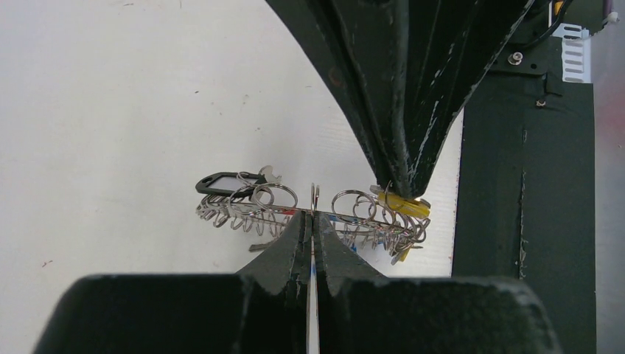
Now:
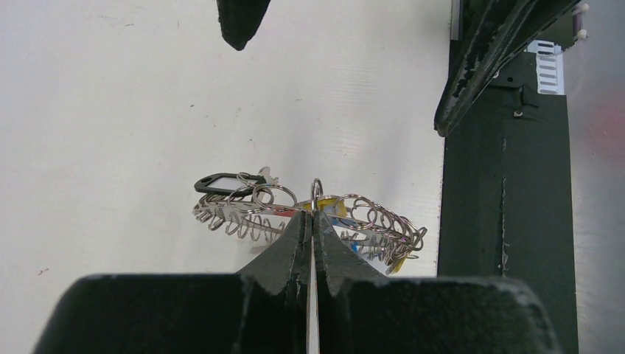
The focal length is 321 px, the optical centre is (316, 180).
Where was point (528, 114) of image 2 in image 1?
[552, 104]
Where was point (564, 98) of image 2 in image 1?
[591, 86]
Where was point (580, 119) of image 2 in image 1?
[607, 110]
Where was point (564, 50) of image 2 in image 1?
[592, 35]
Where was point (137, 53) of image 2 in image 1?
[138, 35]
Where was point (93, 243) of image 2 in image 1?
[96, 235]
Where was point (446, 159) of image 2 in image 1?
[463, 151]
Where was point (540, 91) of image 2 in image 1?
[565, 78]
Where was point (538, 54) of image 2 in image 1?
[564, 38]
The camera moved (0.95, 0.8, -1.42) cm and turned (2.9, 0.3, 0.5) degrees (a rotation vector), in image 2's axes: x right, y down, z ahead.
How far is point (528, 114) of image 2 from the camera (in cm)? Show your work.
In image 1: (552, 104)
Lens distortion: small
With the camera's turn undone = (552, 104) rotated by (-2.9, -0.3, -0.5) degrees = (546, 119)
Disparity in x = 546 − 528 = 18 px
Pixels from centre = 546 − 316 = 230 px
Depth = (focal length × move right − pixels from centre × move ahead) / disparity = (321 × 0.95 − 230 × (-1.42)) / 18 = (304.95 − (-326.6)) / 18 = 631.55 / 18 = 35.1 cm
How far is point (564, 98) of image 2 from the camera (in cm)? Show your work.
In image 1: (591, 86)
Lens distortion: small
With the camera's turn undone = (591, 86) rotated by (-2.9, -0.3, -0.5) degrees = (584, 101)
Disparity in x = 584 − 564 = 20 px
Pixels from centre = 584 − 316 = 268 px
Depth = (focal length × move right − pixels from centre × move ahead) / disparity = (321 × 0.95 − 268 × (-1.42)) / 20 = (304.95 − (-380.56)) / 20 = 685.51 / 20 = 34.3 cm
